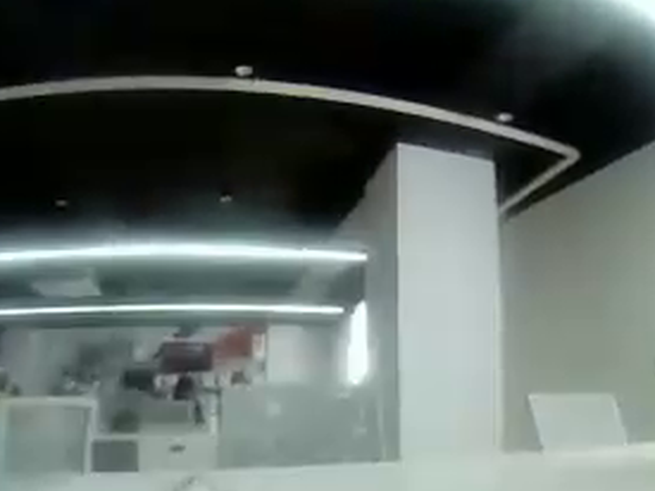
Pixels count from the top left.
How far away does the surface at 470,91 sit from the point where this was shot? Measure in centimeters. Depth: 272.1cm.
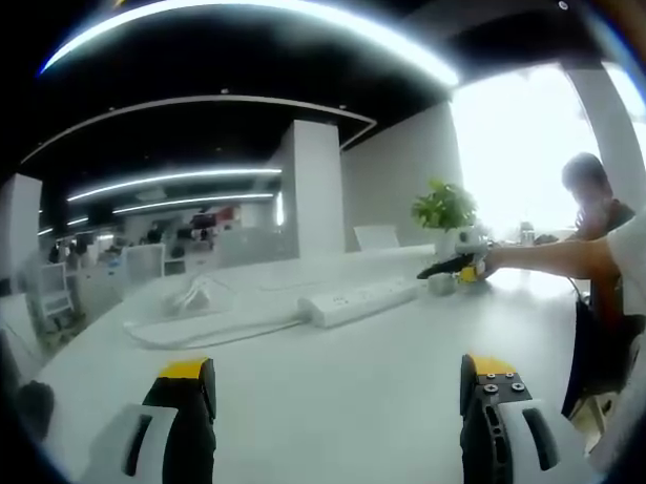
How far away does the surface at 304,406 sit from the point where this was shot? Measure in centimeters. Depth: 13.4cm.
